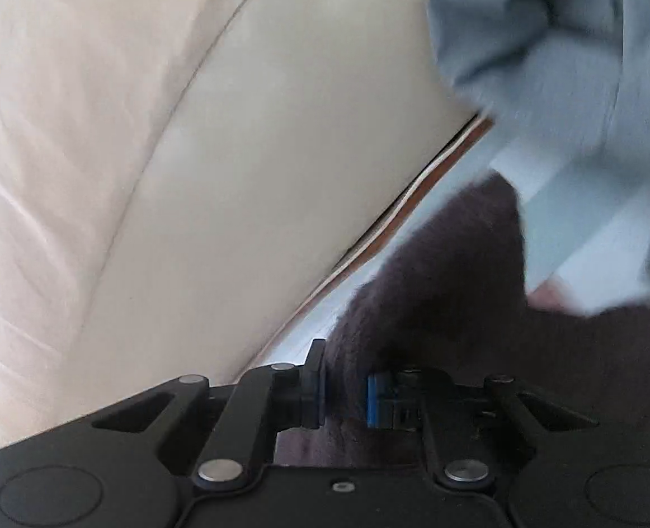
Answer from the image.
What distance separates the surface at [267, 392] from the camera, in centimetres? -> 8.5 cm.
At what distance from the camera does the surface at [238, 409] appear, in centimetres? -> 7.8 cm.
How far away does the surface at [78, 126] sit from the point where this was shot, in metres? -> 0.292 m.
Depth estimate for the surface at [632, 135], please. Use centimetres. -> 15.5 cm.
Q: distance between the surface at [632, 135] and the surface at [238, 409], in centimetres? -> 20.1 cm.
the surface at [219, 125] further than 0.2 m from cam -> Yep.
